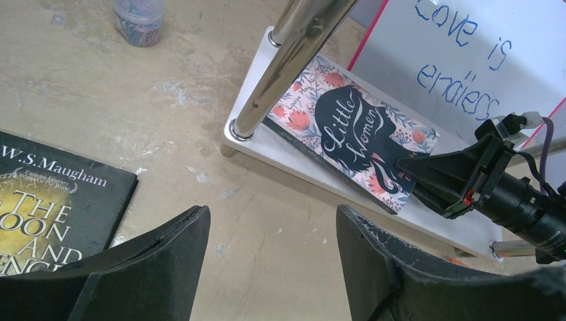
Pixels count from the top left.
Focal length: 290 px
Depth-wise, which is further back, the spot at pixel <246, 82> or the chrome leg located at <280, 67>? the spot at pixel <246, 82>
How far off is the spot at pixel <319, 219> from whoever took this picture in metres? 0.422 metres
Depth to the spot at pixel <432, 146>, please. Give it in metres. 0.368 metres
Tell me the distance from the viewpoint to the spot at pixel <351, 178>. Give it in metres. 0.340 metres
